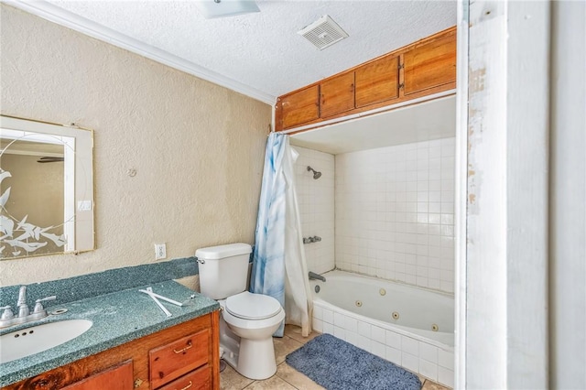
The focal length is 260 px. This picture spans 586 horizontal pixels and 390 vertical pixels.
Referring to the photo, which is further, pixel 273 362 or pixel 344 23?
pixel 273 362

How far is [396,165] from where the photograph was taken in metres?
2.86

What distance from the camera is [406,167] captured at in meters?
2.79

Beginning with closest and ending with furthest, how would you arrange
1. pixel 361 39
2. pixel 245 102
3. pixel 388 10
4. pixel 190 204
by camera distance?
pixel 388 10 < pixel 361 39 < pixel 190 204 < pixel 245 102

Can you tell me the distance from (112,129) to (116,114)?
10cm

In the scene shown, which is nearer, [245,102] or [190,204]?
[190,204]

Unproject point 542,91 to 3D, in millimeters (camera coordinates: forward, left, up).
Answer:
(269, -255, 106)

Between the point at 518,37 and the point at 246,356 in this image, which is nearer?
the point at 518,37

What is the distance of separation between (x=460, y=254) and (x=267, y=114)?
8.09 ft

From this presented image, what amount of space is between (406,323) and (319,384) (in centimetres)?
120

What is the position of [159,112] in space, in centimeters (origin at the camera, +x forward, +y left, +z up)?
(186, 94, 58)

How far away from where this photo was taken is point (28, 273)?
4.50 ft

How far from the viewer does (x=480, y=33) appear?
0.32 meters

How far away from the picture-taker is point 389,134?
2.44 metres

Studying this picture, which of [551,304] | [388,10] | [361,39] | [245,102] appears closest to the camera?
[551,304]

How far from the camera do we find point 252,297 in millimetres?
2109

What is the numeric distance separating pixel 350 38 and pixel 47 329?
229 cm

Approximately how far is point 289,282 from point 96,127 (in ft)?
6.21

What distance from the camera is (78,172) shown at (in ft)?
4.96

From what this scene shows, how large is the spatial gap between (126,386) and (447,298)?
8.14ft

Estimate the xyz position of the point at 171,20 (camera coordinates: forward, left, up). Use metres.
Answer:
(1.49, 0.69, 0.99)

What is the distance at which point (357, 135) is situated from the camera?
2465mm

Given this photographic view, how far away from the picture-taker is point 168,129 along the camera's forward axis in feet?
6.23
